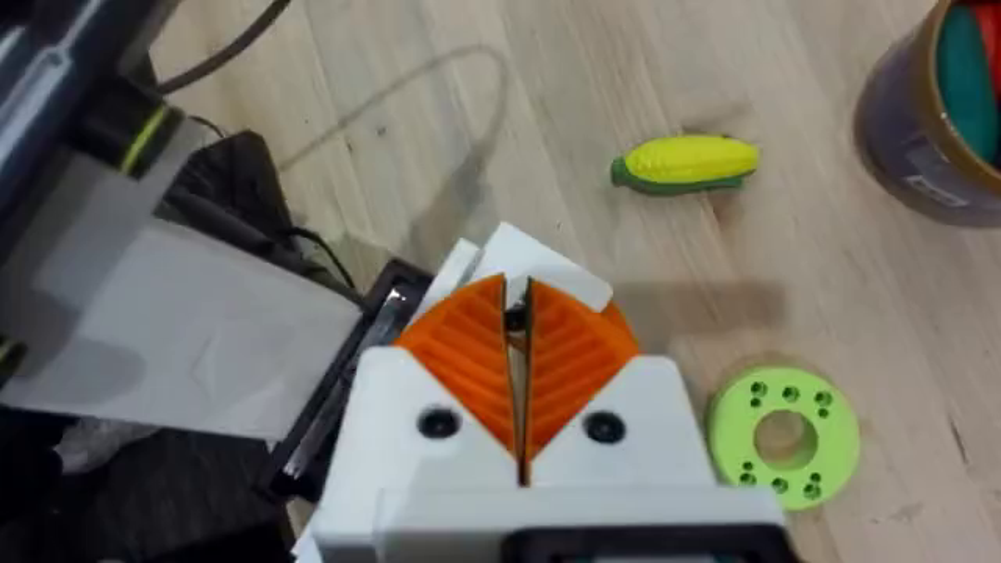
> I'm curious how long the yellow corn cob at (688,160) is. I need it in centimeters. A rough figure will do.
9
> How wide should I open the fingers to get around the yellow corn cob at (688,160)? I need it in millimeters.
36
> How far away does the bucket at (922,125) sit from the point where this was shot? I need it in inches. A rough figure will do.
11
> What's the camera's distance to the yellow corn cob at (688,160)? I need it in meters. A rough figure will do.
0.35
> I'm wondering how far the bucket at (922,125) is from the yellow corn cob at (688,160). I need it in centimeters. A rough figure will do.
12
